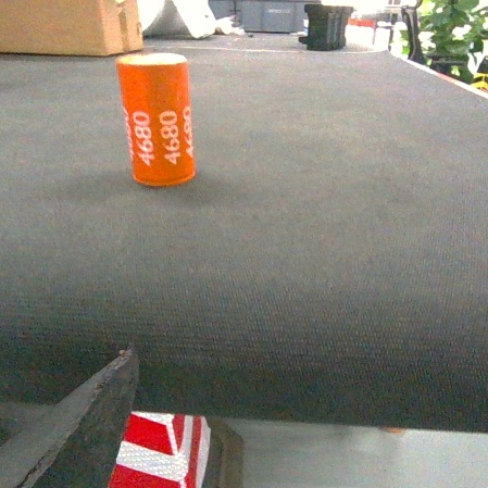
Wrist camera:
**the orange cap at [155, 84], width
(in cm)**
4 cm or so.

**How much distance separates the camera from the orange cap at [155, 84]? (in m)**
The orange cap at [155, 84] sits about 0.28 m away.

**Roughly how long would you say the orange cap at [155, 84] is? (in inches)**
3 in or so.

